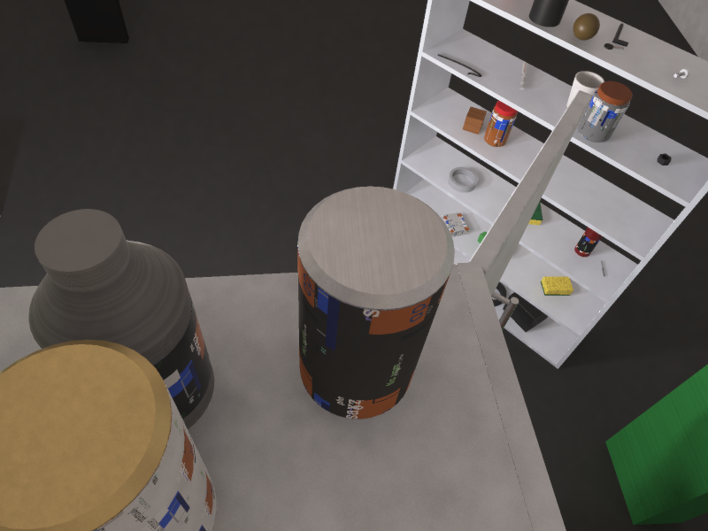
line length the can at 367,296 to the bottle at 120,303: 9.6 cm
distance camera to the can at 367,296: 20.6 cm
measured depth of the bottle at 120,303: 20.9 cm
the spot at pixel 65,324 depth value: 20.8 cm
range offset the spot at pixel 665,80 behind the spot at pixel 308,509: 85.9 cm
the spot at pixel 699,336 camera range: 196.7 cm
